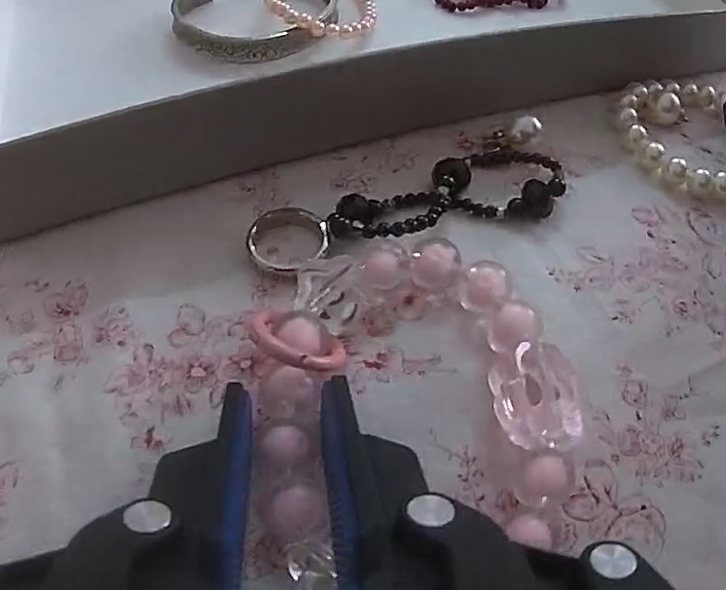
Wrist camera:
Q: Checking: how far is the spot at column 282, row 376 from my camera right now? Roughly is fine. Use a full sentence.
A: In camera coordinates, the spot at column 282, row 376 has a depth of 13 centimeters.
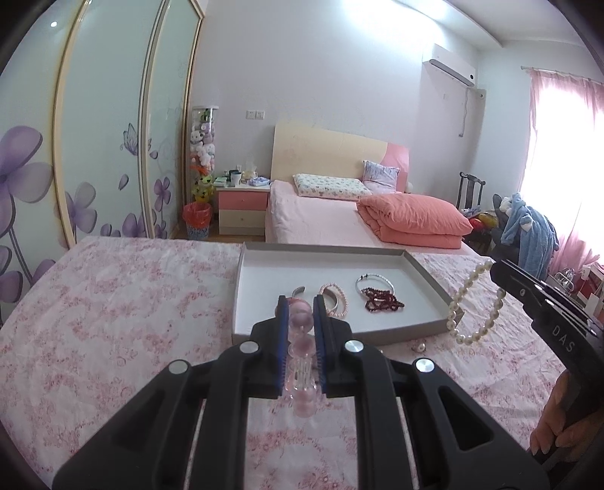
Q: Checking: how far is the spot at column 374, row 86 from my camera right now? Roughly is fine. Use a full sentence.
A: In camera coordinates, the spot at column 374, row 86 has a depth of 194 centimeters.
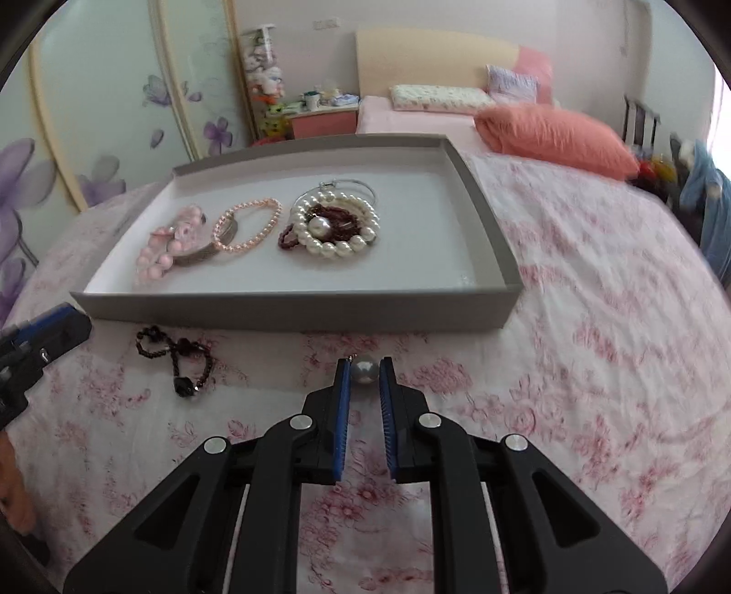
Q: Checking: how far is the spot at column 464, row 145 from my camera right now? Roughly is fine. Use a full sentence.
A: In camera coordinates, the spot at column 464, row 145 has a depth of 104 centimeters.
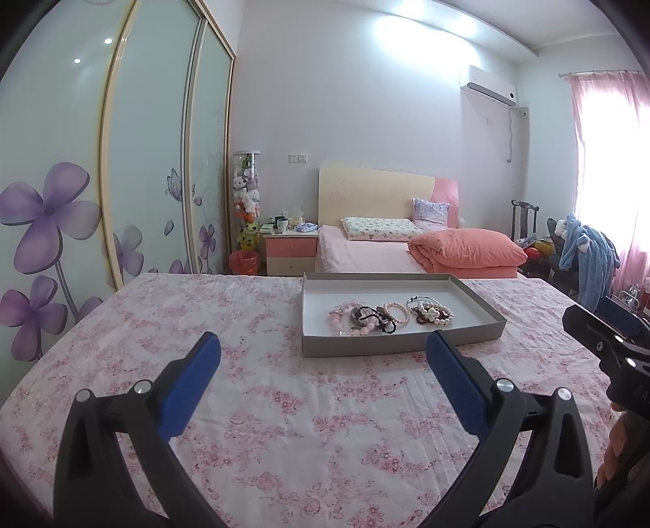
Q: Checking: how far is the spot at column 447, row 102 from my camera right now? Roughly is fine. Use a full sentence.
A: In camera coordinates, the spot at column 447, row 102 has a depth of 207 centimeters.
